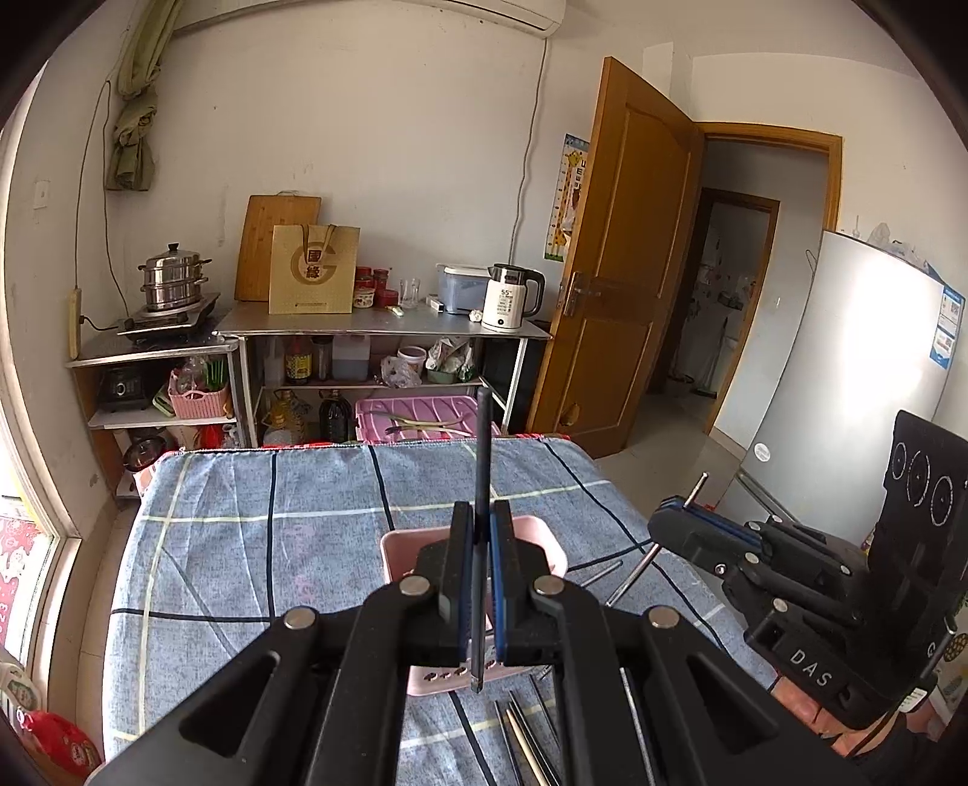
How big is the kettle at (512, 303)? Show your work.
True size ≈ 23.2 cm
Edges: (509, 330), (518, 266)
Size in pixels = sqrt((518 - 509)^2 + (330 - 266)^2) = 65 px
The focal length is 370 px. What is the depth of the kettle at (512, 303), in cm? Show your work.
Distance from the camera = focal length * true size / size in pixels = 370 * 23.2 / 65 = 132.1 cm
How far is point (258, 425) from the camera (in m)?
1.243
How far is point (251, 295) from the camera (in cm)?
122.7
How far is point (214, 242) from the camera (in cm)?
109.8
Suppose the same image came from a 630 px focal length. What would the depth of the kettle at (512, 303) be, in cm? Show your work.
Distance from the camera = focal length * true size / size in pixels = 630 * 23.2 / 65 = 224.9 cm
